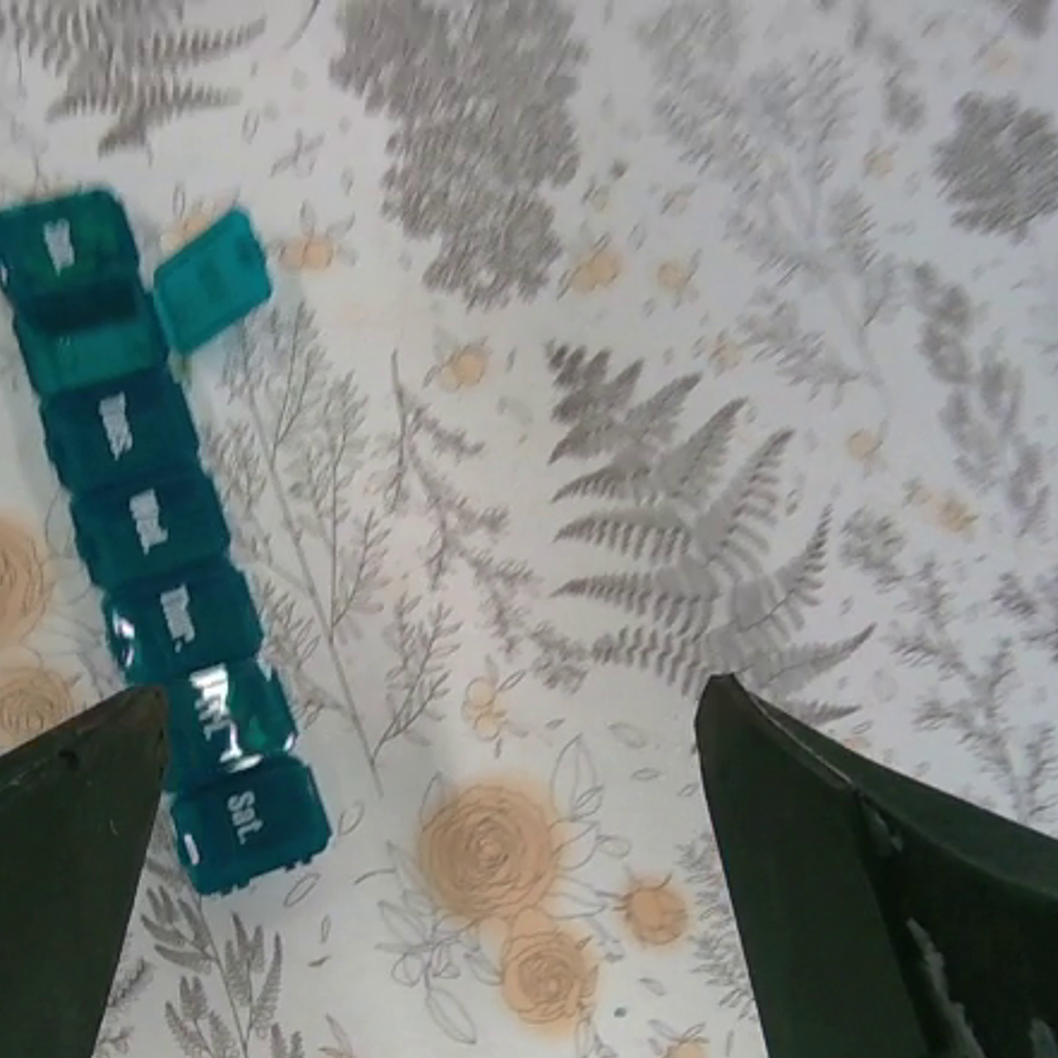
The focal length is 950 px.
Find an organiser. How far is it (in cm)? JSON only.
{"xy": [97, 337], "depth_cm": 26.7}
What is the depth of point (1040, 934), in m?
0.07
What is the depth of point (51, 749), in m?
0.11
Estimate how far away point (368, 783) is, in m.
0.28
